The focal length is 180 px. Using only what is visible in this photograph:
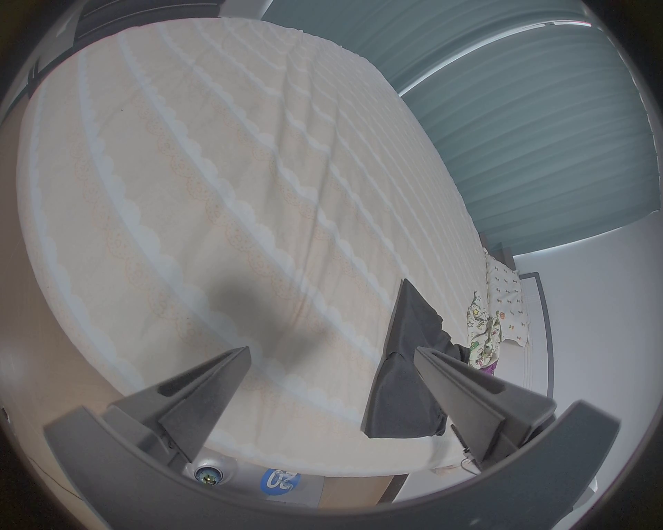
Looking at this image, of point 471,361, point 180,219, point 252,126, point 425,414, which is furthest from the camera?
point 471,361

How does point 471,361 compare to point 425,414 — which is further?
point 471,361

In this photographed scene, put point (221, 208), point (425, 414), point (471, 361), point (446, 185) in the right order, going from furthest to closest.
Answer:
point (446, 185) → point (471, 361) → point (425, 414) → point (221, 208)

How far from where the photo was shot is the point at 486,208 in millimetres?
1234

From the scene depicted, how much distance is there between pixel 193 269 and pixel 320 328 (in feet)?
0.405

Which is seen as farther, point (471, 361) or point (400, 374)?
point (471, 361)

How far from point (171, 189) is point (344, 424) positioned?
0.925 feet

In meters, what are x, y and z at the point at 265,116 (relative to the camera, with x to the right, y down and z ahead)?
(-0.081, -0.185, 0.176)

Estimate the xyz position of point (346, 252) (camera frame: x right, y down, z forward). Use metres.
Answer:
(0.019, -0.015, 0.213)

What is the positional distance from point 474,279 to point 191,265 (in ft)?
3.294

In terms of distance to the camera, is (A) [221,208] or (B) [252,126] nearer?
(A) [221,208]

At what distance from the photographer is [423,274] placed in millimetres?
339

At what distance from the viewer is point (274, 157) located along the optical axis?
174 mm

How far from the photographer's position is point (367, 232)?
0.248 m

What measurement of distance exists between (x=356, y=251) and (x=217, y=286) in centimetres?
16.1

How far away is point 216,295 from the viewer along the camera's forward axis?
120 millimetres

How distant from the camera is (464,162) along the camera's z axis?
42.78 inches

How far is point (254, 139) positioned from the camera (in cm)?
16.3

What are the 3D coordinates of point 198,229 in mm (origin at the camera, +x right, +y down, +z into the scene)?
(-103, -28, 120)

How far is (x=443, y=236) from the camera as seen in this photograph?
487 millimetres

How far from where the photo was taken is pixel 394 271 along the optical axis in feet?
0.889

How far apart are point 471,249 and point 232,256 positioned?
3.534ft

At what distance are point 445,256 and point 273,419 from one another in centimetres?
54.1
